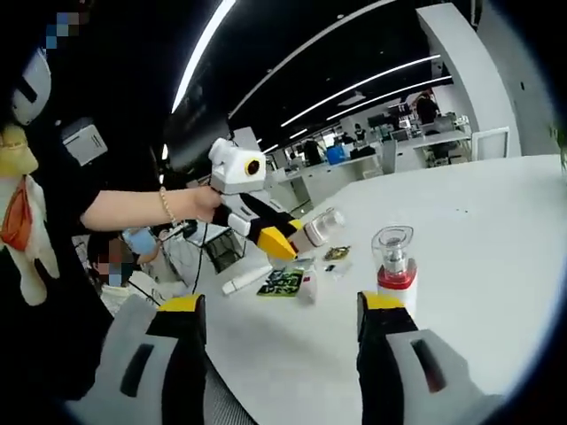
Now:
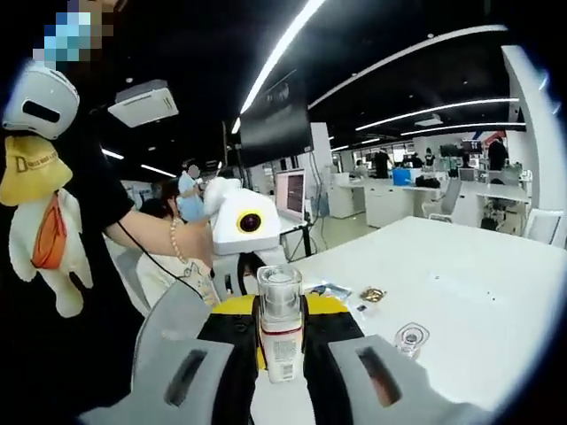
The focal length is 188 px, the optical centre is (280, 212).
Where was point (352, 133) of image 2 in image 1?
[278, 130]
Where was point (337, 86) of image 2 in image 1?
[254, 87]
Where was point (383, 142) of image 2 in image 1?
[311, 131]
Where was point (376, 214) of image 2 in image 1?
[321, 197]
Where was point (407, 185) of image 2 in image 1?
[342, 161]
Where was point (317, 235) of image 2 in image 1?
hidden
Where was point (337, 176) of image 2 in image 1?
[273, 174]
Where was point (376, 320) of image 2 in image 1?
[351, 272]
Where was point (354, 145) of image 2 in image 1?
[284, 142]
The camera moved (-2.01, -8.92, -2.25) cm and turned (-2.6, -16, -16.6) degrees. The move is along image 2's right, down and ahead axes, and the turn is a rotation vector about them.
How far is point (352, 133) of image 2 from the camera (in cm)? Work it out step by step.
Match in image 1: (278, 130)
Lens distortion: too large to triangulate
Depth by eye ≈ 520.0 cm
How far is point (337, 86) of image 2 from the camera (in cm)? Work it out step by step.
Match in image 1: (254, 87)
Lens distortion: too large to triangulate
Depth by eye ≈ 282.3 cm
